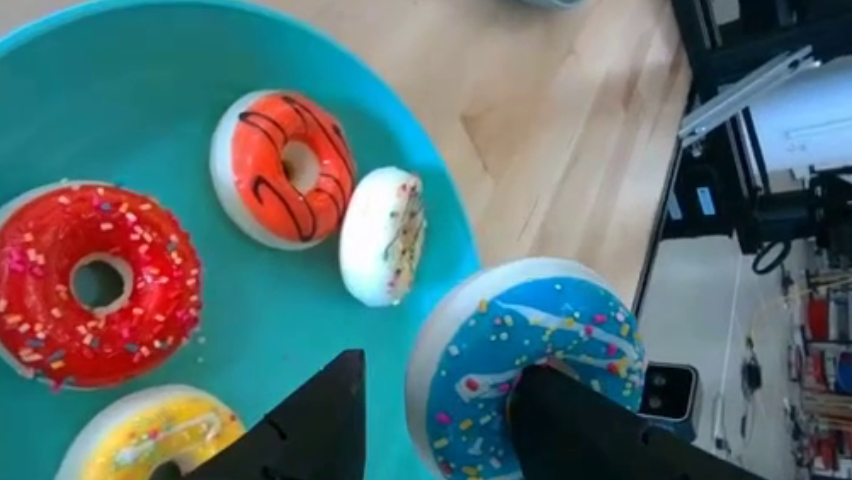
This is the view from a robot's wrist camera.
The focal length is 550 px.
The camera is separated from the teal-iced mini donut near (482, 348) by nine centimetres.
